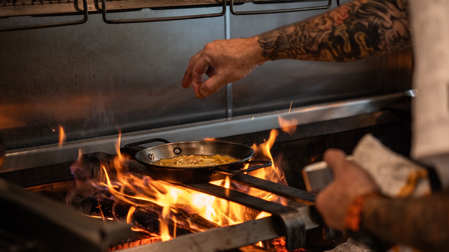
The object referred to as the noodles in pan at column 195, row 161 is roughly 0.18 meters long.
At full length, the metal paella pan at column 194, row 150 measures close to 0.32 meters.
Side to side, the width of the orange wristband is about 0.02 meters.
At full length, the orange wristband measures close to 0.07 meters.
